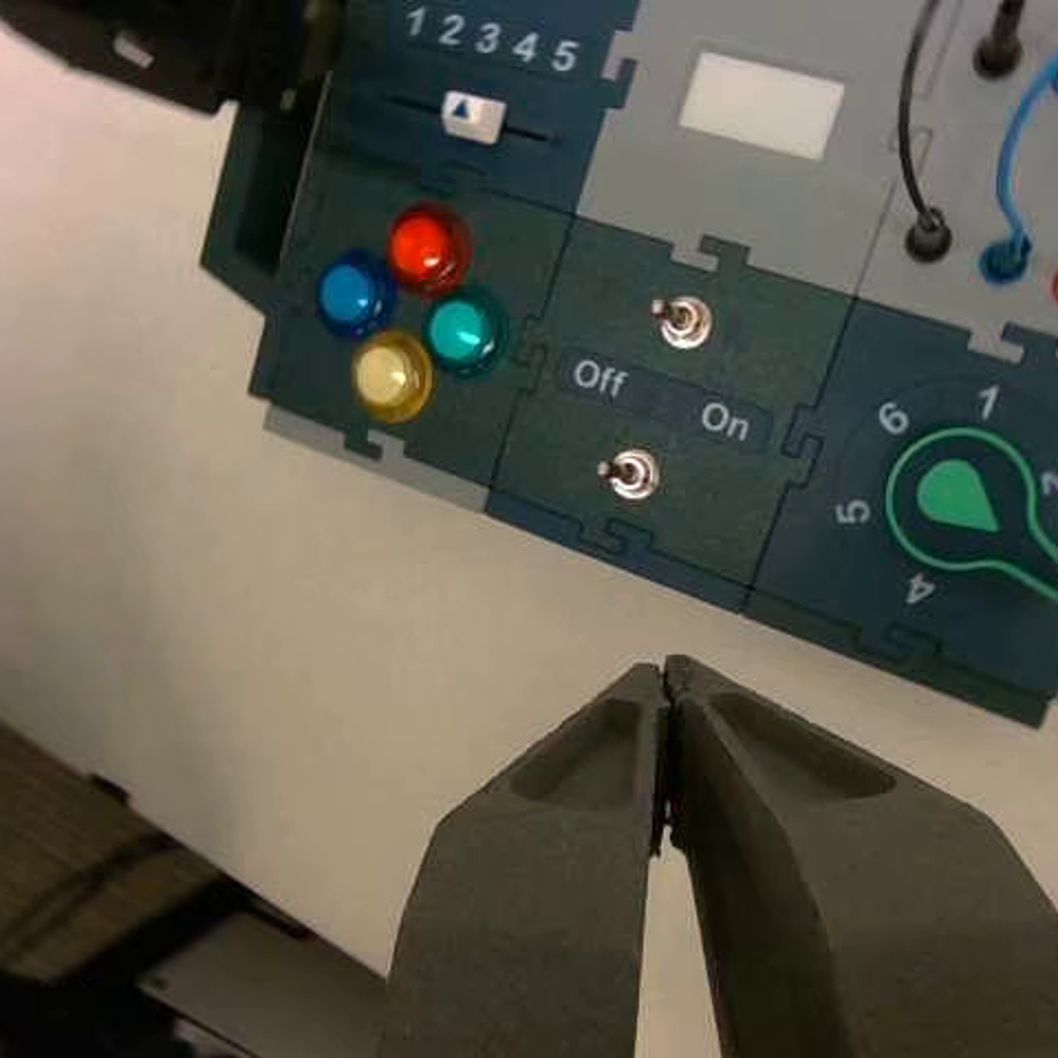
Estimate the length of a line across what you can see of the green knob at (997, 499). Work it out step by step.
Real size ≈ 3.8 cm
Endpoints: (978, 569), (1013, 444)
Size in the image = √((1013 - 978)² + (569 - 444)²) = 130 px
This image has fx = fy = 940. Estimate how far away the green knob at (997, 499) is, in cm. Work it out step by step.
Distance from the camera = focal length · real size / size in the image = 940 · 3.8 / 130 = 27.5 cm
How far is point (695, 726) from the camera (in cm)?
11.5
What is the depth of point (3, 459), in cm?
50.3
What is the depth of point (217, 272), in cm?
37.7
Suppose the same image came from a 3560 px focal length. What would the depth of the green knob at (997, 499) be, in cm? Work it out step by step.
Distance from the camera = focal length · real size / size in the image = 3560 · 3.8 / 130 = 104.1 cm
